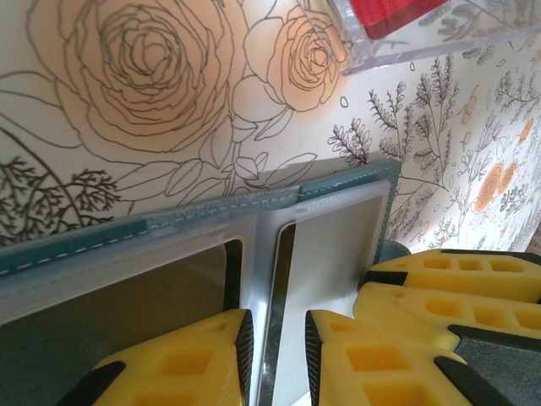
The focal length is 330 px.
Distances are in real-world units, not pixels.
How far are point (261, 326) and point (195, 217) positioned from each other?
0.047 meters

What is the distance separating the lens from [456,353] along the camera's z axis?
0.090m

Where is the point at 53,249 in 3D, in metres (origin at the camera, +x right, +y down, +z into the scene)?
(-0.041, 0.009, 0.061)

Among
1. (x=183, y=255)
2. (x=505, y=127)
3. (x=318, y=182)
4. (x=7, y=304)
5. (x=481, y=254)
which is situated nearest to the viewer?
(x=7, y=304)

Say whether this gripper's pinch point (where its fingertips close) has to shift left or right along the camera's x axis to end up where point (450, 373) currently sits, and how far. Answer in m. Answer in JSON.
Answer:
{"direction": "right", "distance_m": 0.029}

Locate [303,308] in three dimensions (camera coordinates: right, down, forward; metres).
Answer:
(0.011, 0.037, 0.117)

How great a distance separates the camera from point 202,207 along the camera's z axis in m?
0.081

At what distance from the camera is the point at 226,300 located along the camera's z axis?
91 mm

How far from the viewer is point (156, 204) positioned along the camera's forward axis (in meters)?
0.074

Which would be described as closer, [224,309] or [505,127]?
[224,309]

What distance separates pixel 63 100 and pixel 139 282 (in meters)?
0.038

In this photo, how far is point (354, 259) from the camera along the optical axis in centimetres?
12.9

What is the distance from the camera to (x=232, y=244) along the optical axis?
8.8 centimetres

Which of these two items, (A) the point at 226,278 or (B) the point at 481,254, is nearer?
(A) the point at 226,278

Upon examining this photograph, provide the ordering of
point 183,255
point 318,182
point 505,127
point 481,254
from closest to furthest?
point 183,255
point 318,182
point 481,254
point 505,127

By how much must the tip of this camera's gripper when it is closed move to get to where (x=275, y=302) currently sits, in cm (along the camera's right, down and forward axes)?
(-0.1, -0.3, 1.2)

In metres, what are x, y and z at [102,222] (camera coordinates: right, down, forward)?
(-0.035, 0.004, 0.067)

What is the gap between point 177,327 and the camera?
0.267 ft

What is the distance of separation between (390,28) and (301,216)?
0.055 m

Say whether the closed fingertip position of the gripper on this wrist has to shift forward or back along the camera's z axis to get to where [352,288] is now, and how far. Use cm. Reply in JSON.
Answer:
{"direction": "forward", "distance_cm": 4.3}

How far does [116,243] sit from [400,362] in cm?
6.4

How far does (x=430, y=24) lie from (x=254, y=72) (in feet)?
0.257

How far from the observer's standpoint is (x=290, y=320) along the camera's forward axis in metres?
0.115

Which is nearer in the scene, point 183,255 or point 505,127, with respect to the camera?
point 183,255

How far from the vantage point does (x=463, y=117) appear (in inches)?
6.50

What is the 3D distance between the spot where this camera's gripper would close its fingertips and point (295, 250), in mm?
22

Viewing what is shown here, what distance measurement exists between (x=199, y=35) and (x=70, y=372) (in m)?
0.074
